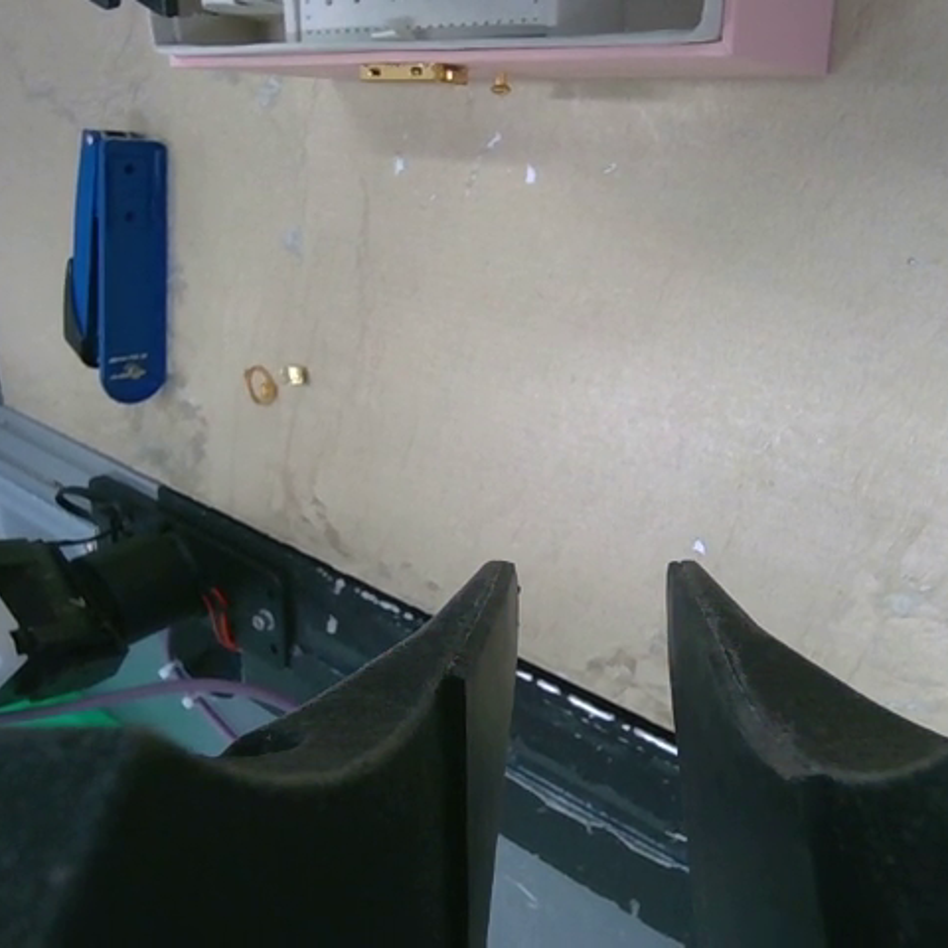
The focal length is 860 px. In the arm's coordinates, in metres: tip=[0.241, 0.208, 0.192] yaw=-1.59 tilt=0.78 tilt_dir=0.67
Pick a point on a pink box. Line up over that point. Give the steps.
Pink box: pixel (765, 48)
Where the gripper would land: (877, 387)
Error right in the image ~ -0.022 m
Error up in the image ~ 0.101 m
Image right, in the arm's axes = (cos(yaw), sin(yaw)) = (cos(-1.59), sin(-1.59)) = (-0.019, -1.000)
Image up, in the arm's axes = (-sin(yaw), cos(yaw)) = (1.000, -0.019)
Move = error right * image right + error up * image up = -0.022 * (-0.019, -1.000) + 0.101 * (1.000, -0.019) = (0.101, 0.020) m
Target = tip + move = (0.241, 0.208) + (0.101, 0.020) = (0.342, 0.228) m
Distance to move = sqrt(0.101**2 + 0.020**2) = 0.103 m
Lined up before the move (within 0.02 m)? 0.103 >= 0.02, so no
